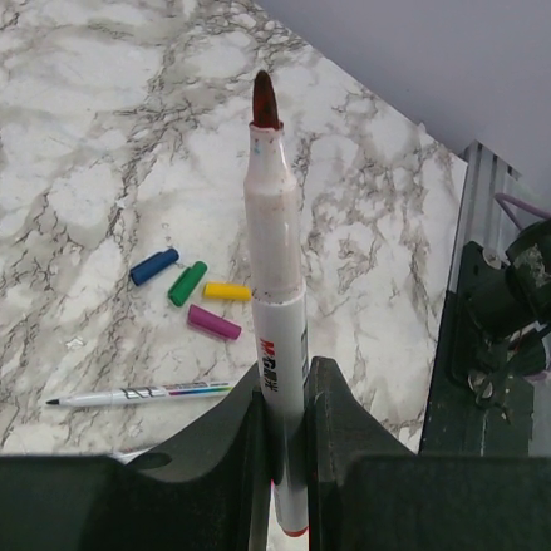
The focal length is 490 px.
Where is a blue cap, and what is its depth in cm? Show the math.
Position in the image: (161, 260)
Endpoints: (132, 279), (175, 250)
Apparent size = sqrt((175 - 132)^2 + (279 - 250)^2) = 52 px
True size: about 4.0 cm
Distance from the camera = focal length * true size / apparent size = 490 * 4.0 / 52 = 37.7 cm
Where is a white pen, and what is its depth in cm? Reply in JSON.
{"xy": [270, 182], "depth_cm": 7.0}
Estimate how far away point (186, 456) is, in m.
0.076
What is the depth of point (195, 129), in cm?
45.6
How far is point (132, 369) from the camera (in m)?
0.328
